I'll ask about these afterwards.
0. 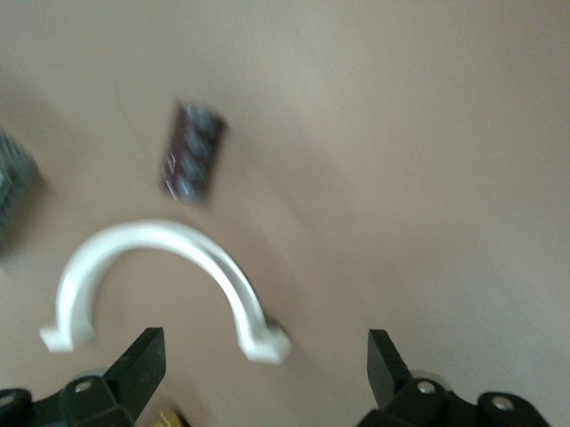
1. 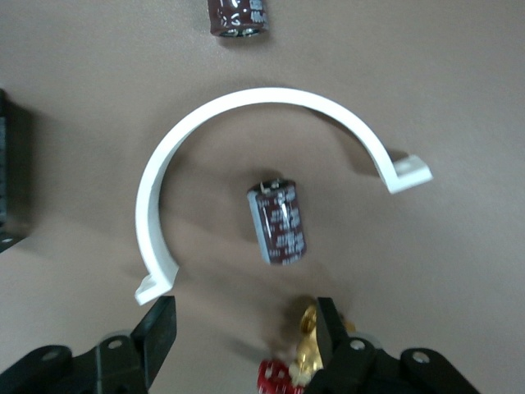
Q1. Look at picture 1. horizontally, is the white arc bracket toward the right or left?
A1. Right.

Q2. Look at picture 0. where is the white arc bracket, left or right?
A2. Left.

